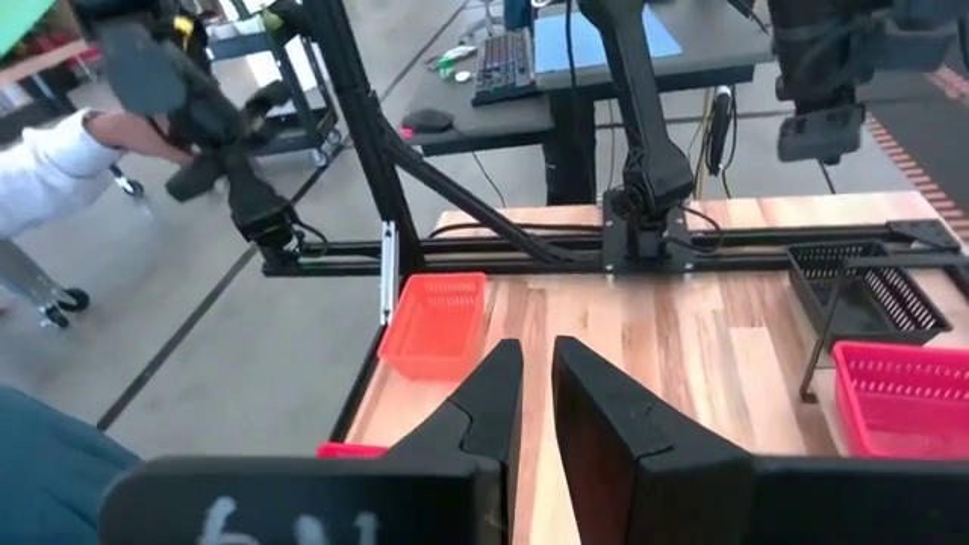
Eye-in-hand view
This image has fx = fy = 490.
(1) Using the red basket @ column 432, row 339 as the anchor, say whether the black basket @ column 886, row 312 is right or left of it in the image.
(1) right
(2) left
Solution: 1
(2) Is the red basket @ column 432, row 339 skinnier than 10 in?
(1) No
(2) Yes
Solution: 2
